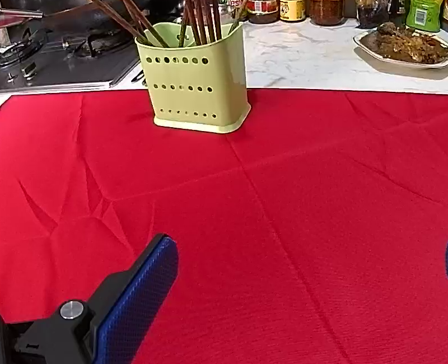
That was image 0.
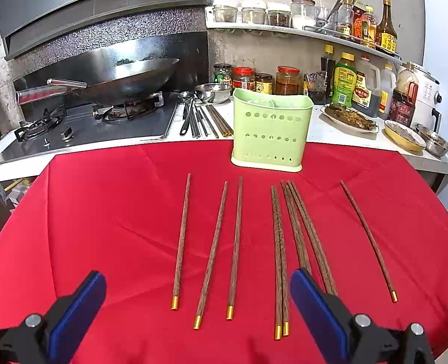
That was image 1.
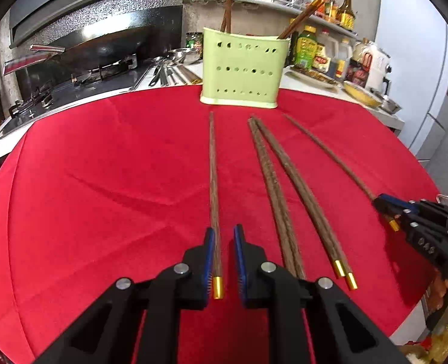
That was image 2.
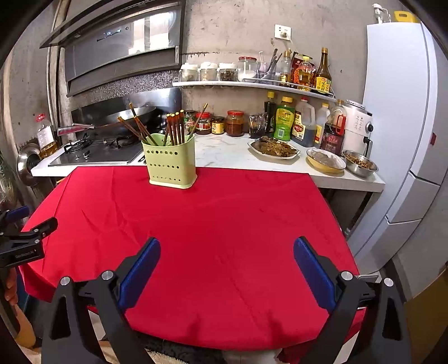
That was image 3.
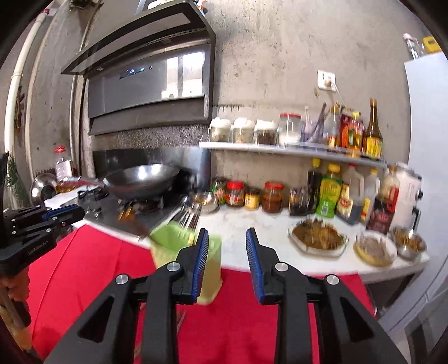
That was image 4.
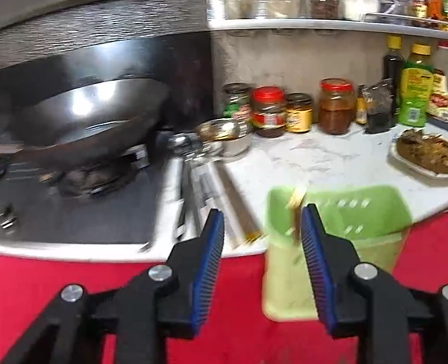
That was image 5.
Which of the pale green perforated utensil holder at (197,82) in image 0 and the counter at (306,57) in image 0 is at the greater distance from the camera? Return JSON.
{"estimate": "counter"}
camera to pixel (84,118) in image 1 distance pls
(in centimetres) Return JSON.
{"estimate_cm": 69.7}
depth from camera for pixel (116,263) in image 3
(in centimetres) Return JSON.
{"estimate_cm": 27.2}
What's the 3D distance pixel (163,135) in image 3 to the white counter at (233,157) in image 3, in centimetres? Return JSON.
{"estimate_cm": 28.4}
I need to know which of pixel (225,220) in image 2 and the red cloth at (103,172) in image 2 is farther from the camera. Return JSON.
{"estimate": "red cloth at (103,172) in image 2"}
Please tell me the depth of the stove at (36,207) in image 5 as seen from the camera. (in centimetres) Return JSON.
{"estimate_cm": 51.0}
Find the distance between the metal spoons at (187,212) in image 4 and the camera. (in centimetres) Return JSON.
{"estimate_cm": 72.3}
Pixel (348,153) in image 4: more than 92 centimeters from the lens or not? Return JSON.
{"estimate": false}
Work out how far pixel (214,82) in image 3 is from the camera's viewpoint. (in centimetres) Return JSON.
{"estimate_cm": 66.3}
